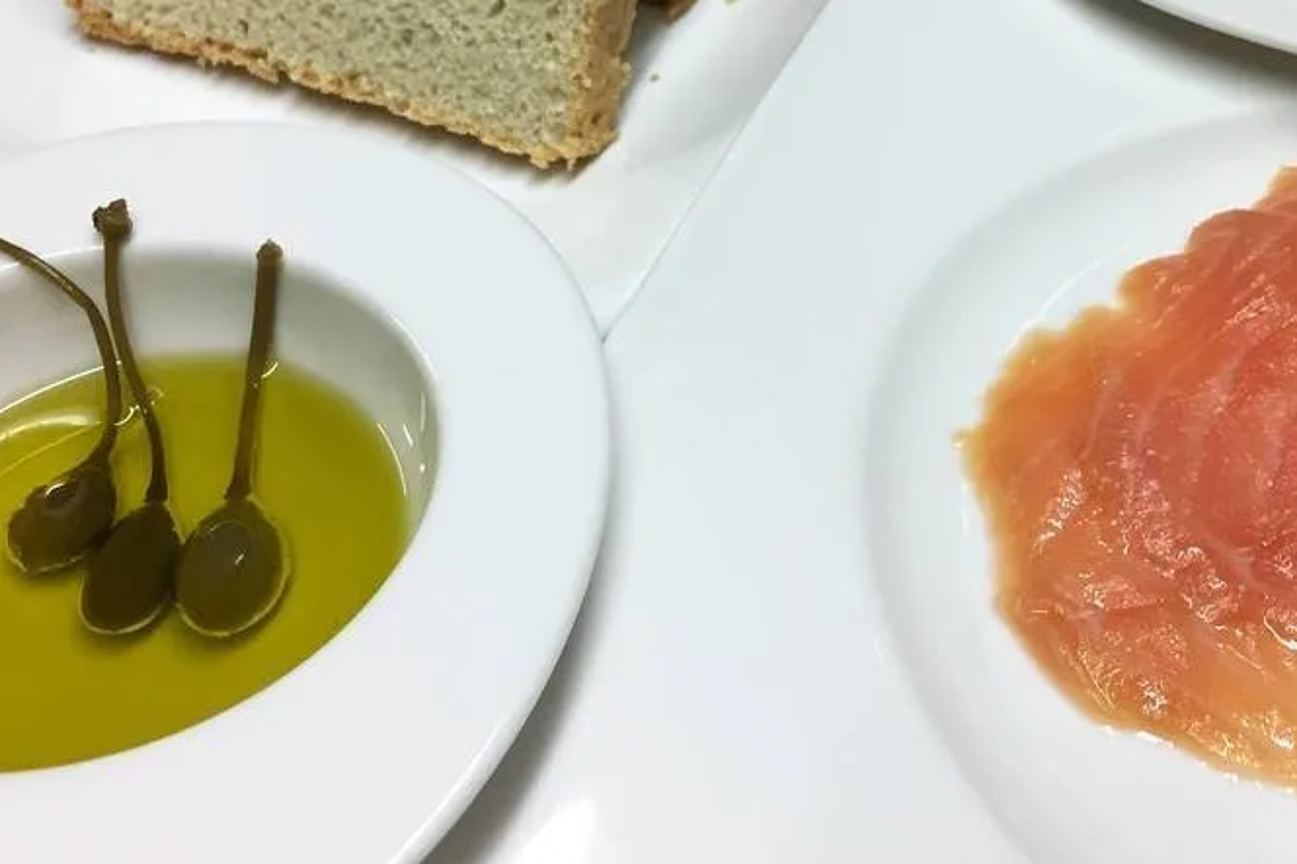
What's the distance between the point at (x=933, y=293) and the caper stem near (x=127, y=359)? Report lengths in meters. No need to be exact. Approximately 0.13 meters
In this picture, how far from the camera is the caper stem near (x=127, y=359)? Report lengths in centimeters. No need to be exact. Approximately 32 centimeters
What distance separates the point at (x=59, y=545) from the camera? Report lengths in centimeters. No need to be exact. Approximately 31 centimeters
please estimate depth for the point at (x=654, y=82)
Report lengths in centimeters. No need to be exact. Approximately 41 centimeters
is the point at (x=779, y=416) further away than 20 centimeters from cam Yes
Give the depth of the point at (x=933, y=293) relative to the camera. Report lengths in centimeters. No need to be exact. Approximately 36 centimeters
